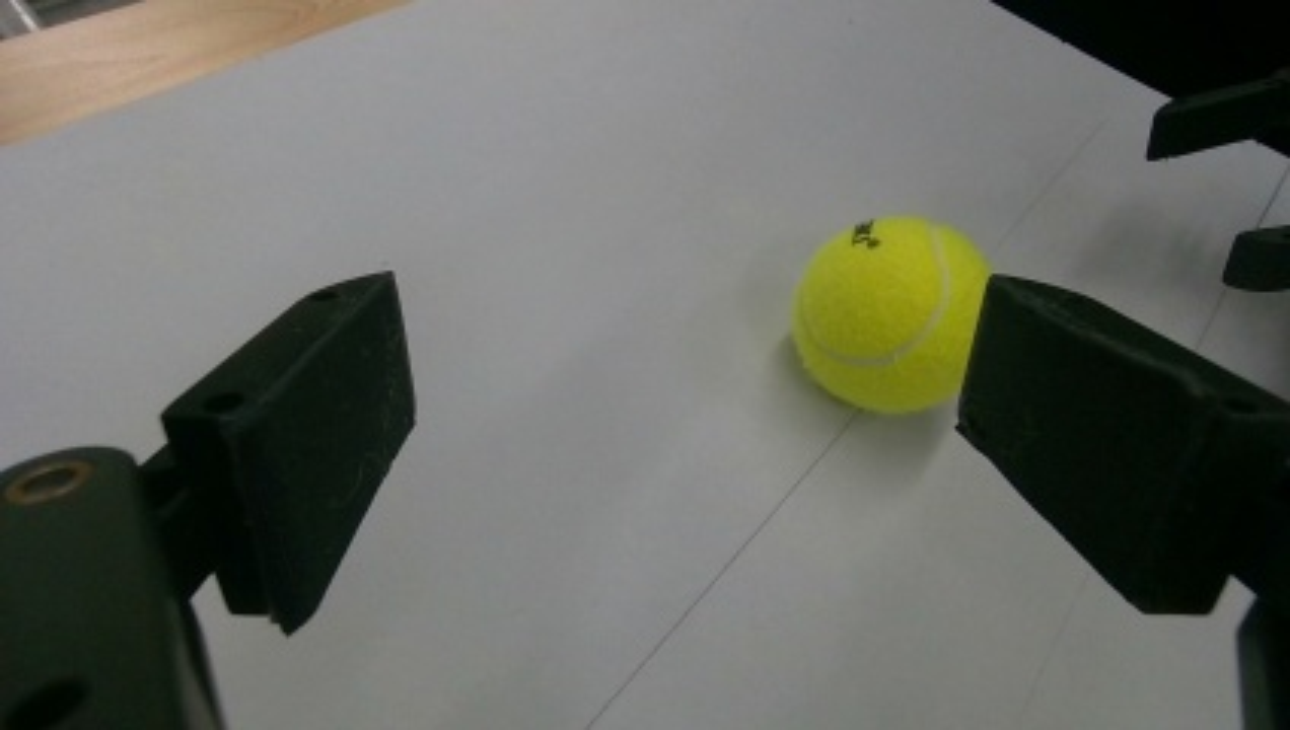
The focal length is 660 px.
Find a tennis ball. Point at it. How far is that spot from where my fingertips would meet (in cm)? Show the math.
Where the fingertips would meet: pixel (673, 336), depth ≈ 10.8 cm
Tennis ball: pixel (899, 272), depth ≈ 20.0 cm
Forward = object depth - fingertip depth = 20.0 - 10.8 = 9.2 cm
Right of the fingertips ≈ 7.2 cm
Down from the fingertips ≈ -2.4 cm
Straight-line distance = sqrt(forward^2 + right^2 + down^2) = sqrt(9.2^2 + 7.2^2 + (-2.4)^2) = 11.9 cm
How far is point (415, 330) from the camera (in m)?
0.233
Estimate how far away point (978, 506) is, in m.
0.232
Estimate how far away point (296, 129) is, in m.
0.277
